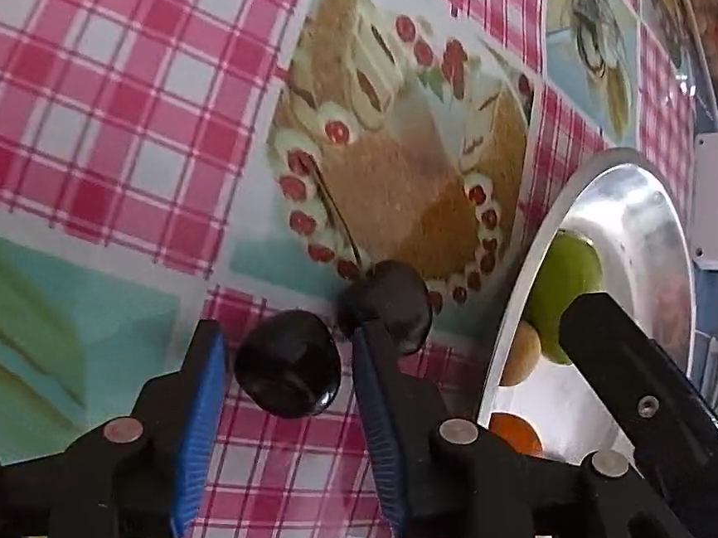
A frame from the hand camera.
How wide is the dark cherry at (288,363), so I know how far to open the claw?
2.6 cm
Between the dark cherry at (288,363) and the steel bowl, which is nearer the lens?
1. the steel bowl
2. the dark cherry
2. the dark cherry
What is the direct line distance between the green fruit at (569,273) and the dark cherry at (288,363)?
1. 6.3 cm
2. 11.4 cm
3. 3.5 cm
2. 11.4 cm
